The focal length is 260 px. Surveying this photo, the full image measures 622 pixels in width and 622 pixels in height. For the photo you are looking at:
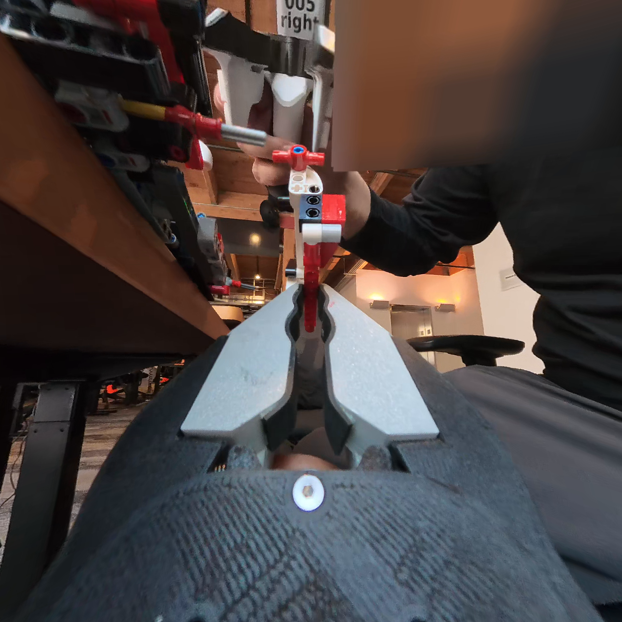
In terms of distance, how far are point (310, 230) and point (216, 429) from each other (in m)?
0.081

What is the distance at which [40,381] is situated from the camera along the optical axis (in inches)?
18.17

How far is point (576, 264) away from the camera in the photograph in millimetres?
249

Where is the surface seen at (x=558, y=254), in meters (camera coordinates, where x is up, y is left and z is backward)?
(0.056, -0.245, -0.259)

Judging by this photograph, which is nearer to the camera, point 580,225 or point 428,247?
point 580,225

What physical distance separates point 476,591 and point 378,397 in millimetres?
39

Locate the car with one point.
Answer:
(134,101)

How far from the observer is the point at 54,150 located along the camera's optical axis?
6.4 cm

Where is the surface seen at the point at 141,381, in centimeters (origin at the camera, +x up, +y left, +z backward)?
(-128.3, 307.5, -473.2)

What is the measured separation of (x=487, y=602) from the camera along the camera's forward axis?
0.038 meters

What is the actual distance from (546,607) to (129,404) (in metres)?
5.203

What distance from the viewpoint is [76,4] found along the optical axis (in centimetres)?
5.4

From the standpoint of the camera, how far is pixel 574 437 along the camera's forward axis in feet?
0.703

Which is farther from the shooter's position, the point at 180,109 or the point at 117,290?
the point at 117,290

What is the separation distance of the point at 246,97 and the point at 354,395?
0.720ft

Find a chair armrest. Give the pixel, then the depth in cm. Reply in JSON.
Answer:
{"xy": [467, 346], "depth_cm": 41.8}

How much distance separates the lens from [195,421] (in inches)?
2.62

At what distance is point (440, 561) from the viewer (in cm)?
4.2
